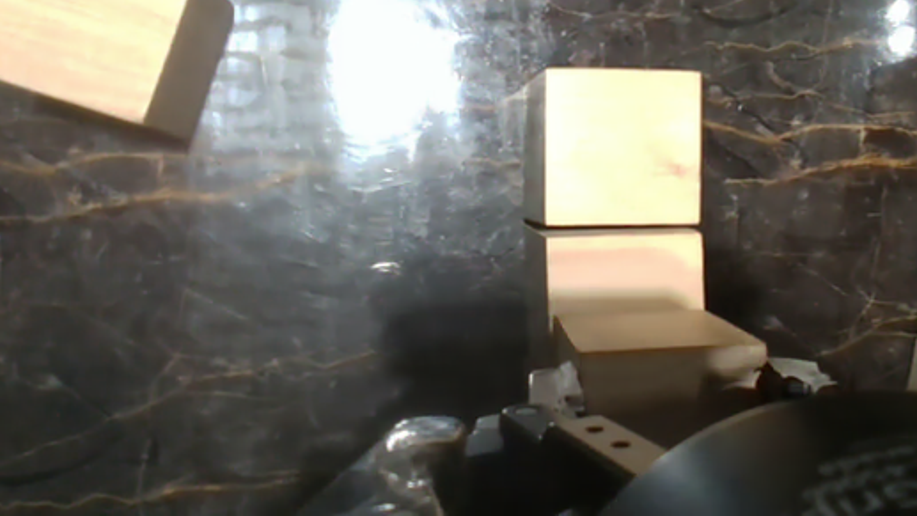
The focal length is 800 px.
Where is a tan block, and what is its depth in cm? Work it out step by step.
Location: (646, 355)
Opposite edges: (574, 365), (766, 357)
Size in the image = √((766 − 574)² + (365 − 357)²) = 192 px
Physical size ≈ 4.4 cm
Depth = focal length × physical size ÷ size in the image = 800 × 4.4 ÷ 192 = 18.3 cm
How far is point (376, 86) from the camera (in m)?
0.283
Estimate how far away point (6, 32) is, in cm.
21.9
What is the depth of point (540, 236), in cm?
25.4
